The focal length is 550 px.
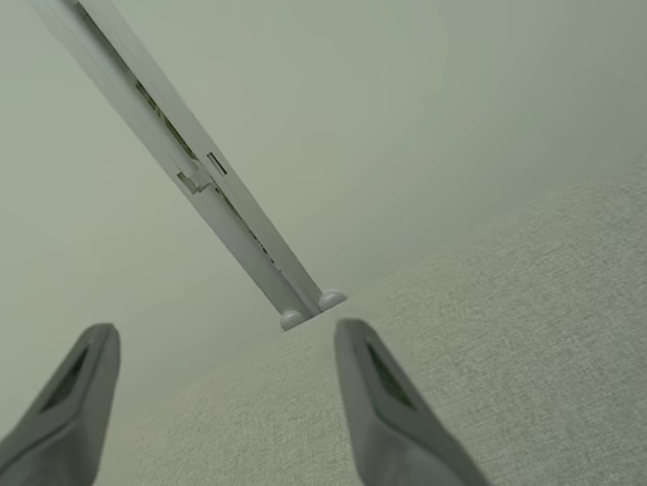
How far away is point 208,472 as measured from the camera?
371mm

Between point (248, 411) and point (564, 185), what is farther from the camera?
point (564, 185)

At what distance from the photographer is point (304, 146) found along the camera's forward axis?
0.71 m

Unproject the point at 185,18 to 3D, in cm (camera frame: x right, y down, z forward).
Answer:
(-16.1, -26.3, 64.8)

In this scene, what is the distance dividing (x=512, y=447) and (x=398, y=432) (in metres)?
0.21

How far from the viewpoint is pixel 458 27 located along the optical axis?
0.66m

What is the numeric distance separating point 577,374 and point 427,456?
0.23m

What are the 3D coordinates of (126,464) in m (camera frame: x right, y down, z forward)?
(-0.170, 0.196, 0.446)

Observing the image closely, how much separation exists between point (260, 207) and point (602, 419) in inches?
21.43

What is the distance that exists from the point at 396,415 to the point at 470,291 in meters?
0.32

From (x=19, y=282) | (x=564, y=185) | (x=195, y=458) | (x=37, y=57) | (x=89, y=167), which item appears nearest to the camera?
(x=195, y=458)

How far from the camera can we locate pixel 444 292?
413 millimetres

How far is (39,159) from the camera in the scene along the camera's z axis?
0.72m

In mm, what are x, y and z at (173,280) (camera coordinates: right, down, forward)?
(-223, 56, 799)

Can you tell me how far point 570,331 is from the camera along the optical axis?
0.31 meters

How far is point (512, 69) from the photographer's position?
68.3 cm

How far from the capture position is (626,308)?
308 mm

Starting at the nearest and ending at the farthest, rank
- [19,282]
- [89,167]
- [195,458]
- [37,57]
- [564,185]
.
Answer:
[195,458] → [564,185] → [37,57] → [89,167] → [19,282]

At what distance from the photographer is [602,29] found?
2.201ft

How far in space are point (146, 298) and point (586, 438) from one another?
0.68m

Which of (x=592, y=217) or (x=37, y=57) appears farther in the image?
(x=37, y=57)

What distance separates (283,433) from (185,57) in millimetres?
487

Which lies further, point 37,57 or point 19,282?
point 19,282
